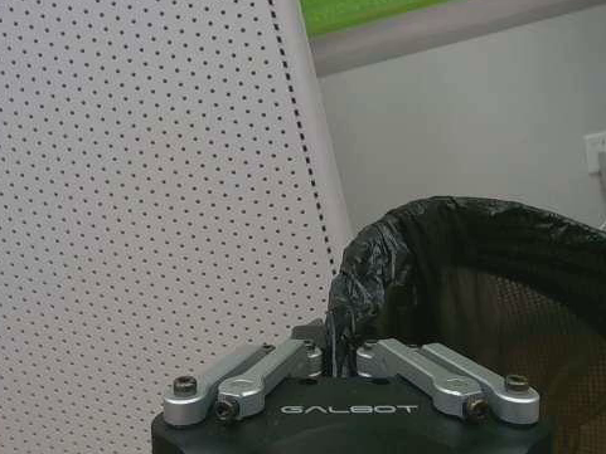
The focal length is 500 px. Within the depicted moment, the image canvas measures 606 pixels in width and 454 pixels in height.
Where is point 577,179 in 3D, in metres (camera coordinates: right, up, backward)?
(0.600, 0.104, -1.068)

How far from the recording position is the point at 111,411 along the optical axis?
65.5 cm

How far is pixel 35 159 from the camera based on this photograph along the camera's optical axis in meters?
0.593

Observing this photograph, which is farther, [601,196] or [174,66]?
[601,196]

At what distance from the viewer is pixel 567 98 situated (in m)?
1.035

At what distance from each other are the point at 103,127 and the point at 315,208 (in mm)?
265

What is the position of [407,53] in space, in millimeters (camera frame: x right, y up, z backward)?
(222, 369, -1044)

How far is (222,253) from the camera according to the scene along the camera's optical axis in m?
0.601

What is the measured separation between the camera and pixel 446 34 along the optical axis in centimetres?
103.0

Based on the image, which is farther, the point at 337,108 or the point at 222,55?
the point at 337,108

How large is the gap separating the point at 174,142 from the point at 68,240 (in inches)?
7.22

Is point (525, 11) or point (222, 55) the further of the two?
point (525, 11)

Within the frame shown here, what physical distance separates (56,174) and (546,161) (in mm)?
954

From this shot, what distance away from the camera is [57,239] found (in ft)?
2.007

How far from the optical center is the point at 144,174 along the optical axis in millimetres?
588

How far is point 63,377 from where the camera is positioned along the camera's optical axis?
64.9 cm

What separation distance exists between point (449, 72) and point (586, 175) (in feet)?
1.233

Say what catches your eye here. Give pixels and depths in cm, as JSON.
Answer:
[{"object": "white perforated cabinet", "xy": [93, 190], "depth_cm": 59.6}]
